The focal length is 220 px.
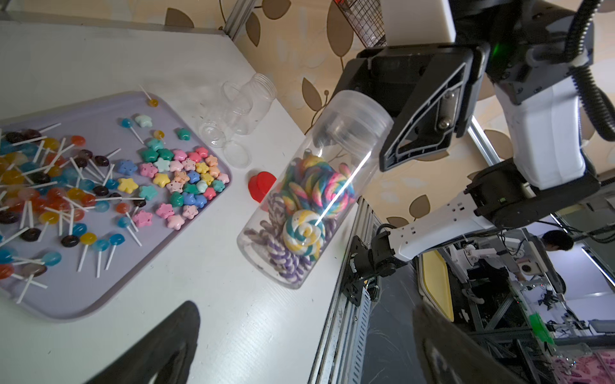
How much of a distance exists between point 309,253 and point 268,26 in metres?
0.79

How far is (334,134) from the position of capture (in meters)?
0.15

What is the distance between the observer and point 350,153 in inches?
5.85

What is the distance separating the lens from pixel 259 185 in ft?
1.53

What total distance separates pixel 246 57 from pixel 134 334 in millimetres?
801

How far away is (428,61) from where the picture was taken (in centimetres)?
17.0

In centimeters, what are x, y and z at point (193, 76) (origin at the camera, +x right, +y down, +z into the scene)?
(-26.9, -25.6, 51.1)

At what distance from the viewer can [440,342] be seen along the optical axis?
76mm

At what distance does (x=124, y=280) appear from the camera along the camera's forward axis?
0.27 m

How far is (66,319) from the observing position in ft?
0.75

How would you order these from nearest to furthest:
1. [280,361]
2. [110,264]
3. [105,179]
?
[110,264]
[105,179]
[280,361]

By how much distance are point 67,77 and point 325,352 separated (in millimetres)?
624

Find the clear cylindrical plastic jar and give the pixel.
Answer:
(349, 132)

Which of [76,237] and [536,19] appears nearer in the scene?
[536,19]

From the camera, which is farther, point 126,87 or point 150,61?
point 150,61

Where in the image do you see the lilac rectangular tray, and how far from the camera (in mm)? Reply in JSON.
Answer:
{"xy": [66, 292], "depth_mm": 235}

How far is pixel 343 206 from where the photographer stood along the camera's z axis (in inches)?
6.02

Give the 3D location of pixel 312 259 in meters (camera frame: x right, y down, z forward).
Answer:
(0.004, 0.045, 0.152)

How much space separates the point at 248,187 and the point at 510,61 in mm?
439
